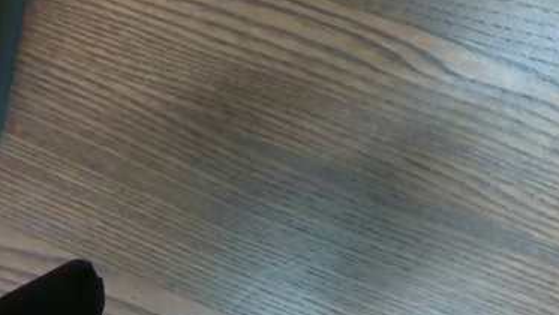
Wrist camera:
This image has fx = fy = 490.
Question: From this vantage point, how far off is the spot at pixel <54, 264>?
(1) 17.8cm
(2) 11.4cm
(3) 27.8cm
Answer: (3)

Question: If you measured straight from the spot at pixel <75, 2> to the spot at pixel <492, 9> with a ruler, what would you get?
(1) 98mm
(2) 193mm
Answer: (2)

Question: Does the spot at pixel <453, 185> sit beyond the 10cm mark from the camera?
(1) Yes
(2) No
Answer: (1)

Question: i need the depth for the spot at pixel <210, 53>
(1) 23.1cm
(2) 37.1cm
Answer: (1)

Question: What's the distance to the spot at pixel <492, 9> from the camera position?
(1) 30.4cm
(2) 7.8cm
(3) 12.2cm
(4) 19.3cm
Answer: (4)

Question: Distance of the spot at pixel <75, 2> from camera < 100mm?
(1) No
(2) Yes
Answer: (1)

